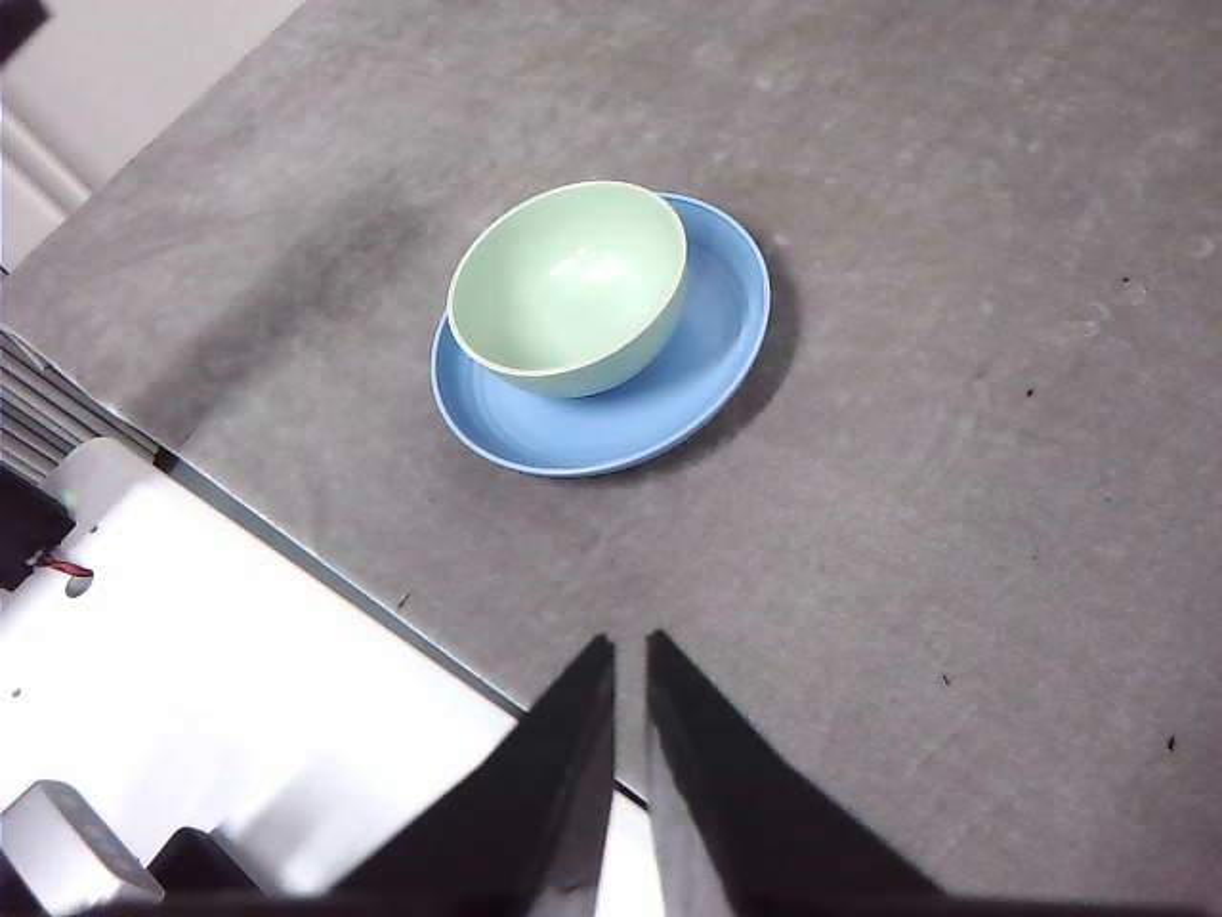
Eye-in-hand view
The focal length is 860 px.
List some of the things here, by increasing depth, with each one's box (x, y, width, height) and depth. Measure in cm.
1. blue plate: [432, 193, 337, 285], 47.7 cm
2. light green bowl: [447, 181, 240, 216], 51.3 cm

